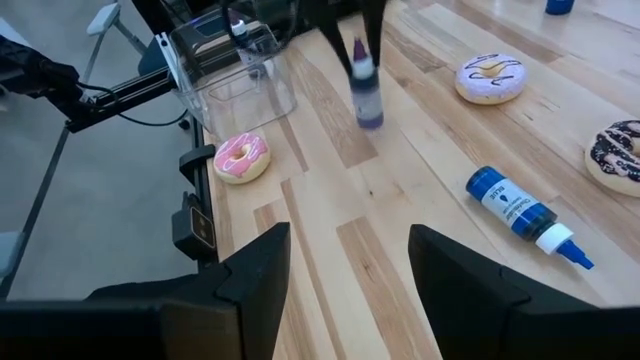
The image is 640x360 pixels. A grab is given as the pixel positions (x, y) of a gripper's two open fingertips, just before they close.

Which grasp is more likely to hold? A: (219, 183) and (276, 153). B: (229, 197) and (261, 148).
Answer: A

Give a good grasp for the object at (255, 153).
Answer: [[218, 180], [272, 147]]

